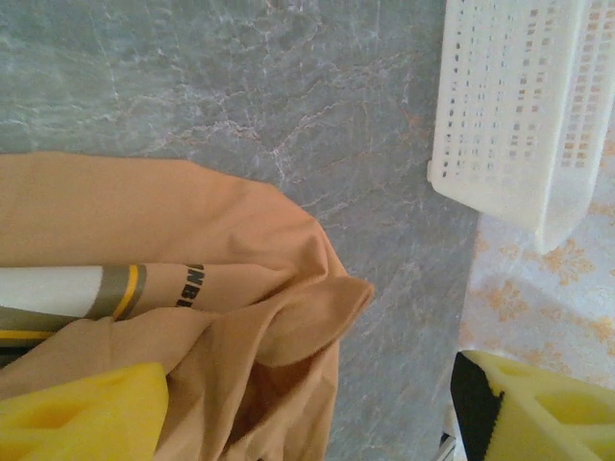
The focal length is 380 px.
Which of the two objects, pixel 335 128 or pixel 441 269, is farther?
pixel 441 269

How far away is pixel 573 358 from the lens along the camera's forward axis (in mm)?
486

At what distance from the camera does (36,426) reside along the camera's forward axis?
6.7 centimetres

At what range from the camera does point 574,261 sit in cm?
47.3

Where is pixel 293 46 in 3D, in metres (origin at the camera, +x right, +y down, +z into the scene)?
(-0.005, -0.101, 0.206)

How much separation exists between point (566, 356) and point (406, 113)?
16.28 inches

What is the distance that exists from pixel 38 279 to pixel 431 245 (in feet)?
1.135

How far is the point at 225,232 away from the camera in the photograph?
0.182 metres

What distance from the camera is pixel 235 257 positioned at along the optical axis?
7.31 inches

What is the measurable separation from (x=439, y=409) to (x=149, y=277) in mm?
498

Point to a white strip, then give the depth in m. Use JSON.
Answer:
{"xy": [53, 293], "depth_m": 0.123}

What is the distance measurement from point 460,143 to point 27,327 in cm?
30.9

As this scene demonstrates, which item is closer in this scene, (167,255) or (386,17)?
(167,255)

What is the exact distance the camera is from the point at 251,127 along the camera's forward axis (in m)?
0.196

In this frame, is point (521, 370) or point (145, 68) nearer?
point (521, 370)

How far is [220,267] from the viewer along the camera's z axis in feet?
0.564

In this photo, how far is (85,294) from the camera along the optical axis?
0.423 ft

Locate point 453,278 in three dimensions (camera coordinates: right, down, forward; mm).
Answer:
(182, 56, 456)
